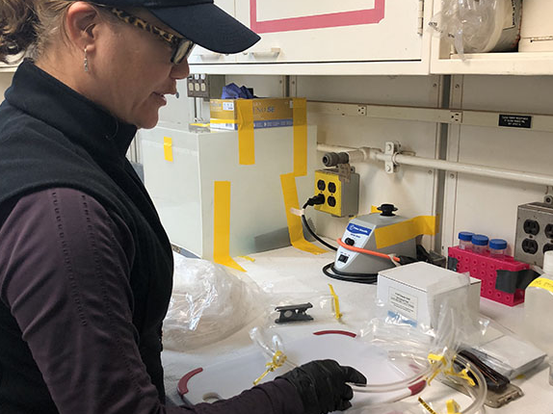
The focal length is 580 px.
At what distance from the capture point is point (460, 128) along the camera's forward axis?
154 centimetres

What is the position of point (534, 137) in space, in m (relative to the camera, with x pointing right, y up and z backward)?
(0.62, 0.17, -1.39)

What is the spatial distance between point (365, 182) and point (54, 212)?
135 cm

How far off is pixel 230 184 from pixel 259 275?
1.02ft

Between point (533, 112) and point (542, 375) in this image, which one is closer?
point (542, 375)

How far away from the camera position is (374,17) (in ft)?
4.17

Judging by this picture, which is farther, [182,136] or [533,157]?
[182,136]

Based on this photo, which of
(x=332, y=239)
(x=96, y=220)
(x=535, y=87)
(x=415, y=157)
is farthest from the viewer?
(x=332, y=239)

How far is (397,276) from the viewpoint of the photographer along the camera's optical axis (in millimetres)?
1211

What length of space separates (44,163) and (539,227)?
1108 millimetres

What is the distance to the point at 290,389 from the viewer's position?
831 millimetres

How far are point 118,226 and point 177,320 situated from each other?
0.62 metres

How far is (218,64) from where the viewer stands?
181 cm

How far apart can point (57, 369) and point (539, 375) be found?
2.84ft

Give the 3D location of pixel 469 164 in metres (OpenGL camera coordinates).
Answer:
(0.50, 0.11, -1.52)

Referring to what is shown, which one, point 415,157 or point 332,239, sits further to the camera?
point 332,239

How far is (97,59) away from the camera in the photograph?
0.73m

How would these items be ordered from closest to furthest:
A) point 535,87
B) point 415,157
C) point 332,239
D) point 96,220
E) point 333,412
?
1. point 96,220
2. point 333,412
3. point 535,87
4. point 415,157
5. point 332,239

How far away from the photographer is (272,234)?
1.90 meters

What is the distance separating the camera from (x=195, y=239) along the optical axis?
1.80 m

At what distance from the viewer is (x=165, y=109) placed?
8.93ft

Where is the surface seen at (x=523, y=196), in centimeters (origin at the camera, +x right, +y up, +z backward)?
(61, 2, -143)

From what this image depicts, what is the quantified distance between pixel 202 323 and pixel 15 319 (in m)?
0.63
